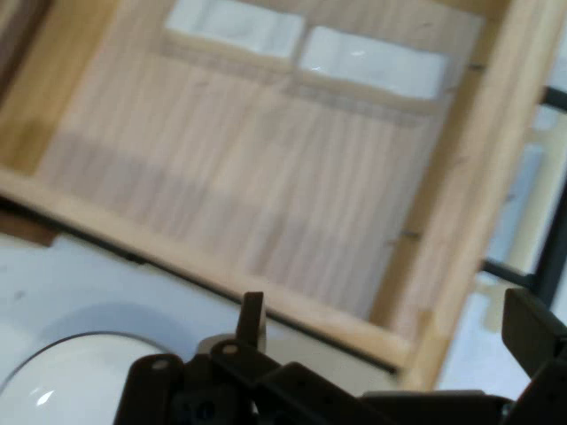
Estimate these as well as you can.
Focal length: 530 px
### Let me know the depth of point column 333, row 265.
around 40.1 centimetres

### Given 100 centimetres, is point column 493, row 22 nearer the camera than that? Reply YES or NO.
YES

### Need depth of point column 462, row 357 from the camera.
around 38.2 centimetres

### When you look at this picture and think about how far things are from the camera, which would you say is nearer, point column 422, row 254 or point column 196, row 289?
point column 422, row 254

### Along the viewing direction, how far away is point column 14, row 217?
around 40.9 centimetres

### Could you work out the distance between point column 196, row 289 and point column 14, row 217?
around 14.7 centimetres

